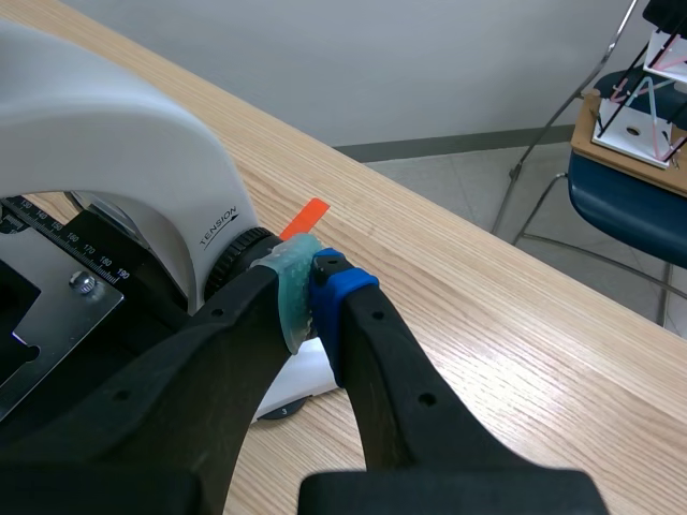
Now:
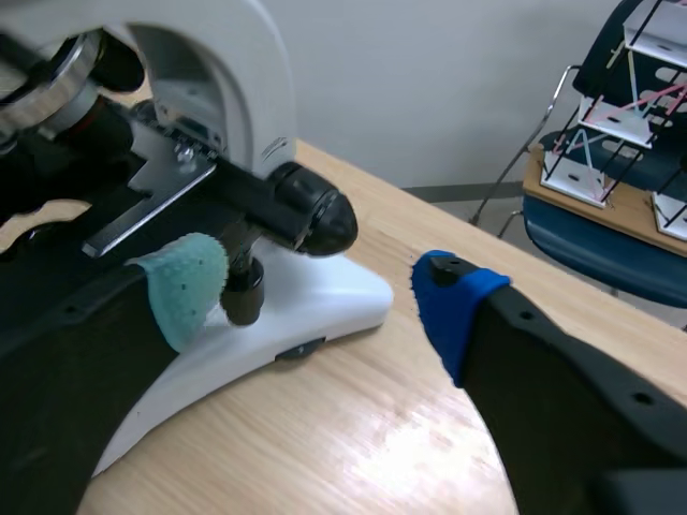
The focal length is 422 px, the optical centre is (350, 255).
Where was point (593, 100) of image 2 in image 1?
[667, 38]
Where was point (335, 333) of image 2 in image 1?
[322, 390]
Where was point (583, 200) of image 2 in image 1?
[642, 159]
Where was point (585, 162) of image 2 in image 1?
[649, 112]
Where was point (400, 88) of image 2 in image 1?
[434, 27]
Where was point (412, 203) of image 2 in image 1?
[421, 206]
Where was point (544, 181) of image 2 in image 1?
[597, 138]
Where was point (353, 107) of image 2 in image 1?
[381, 52]
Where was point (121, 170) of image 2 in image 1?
[13, 302]
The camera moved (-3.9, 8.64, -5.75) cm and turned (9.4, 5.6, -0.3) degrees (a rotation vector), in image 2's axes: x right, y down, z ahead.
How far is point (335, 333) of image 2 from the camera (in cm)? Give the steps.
Same point in image 1: (322, 390)
Lens distortion: small
Corrected for the turn = (322, 390) rotated by (-9.4, -5.6, 0.3) degrees = (276, 473)
Disparity in y = 473 - 333 = 140 px
Pixels from centre = 473 - 255 = 218 px
Depth = (focal length × move down - pixels from centre × move ahead) / disparity = (422 × 8.64 - 218 × (-5.75)) / 140 = (3646.08 - (-1253.5)) / 140 = 4899.58 / 140 = 35.0 cm
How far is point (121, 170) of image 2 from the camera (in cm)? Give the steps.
Same point in image 1: (13, 302)
Lens distortion: small
Corrected for the turn = (13, 302) rotated by (-9.4, -5.6, 0.3) degrees = (-75, 380)
Disparity in y = 380 - 170 = 210 px
Pixels from centre = 380 - 255 = 125 px
Depth = (focal length × move down - pixels from centre × move ahead) / disparity = (422 × 8.64 - 125 × (-5.75)) / 210 = (3646.08 - (-718.75)) / 210 = 4364.83 / 210 = 20.8 cm
